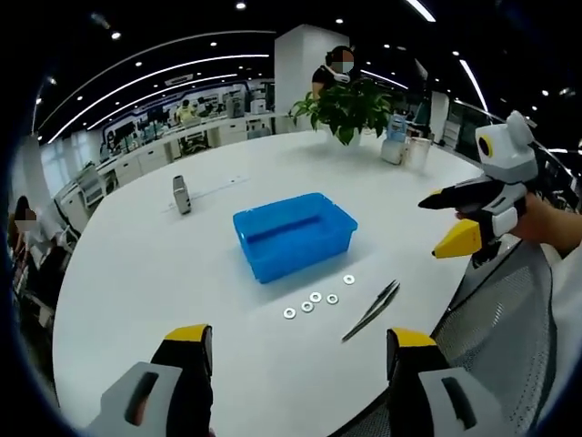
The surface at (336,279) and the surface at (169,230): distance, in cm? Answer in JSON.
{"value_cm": 37.0}
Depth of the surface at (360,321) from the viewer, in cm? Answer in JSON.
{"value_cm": 21.5}
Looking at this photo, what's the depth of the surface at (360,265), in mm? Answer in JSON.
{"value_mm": 287}
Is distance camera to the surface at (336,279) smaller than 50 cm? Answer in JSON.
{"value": true}
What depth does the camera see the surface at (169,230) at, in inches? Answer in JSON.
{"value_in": 14.3}
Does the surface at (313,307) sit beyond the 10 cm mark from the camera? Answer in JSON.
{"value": true}
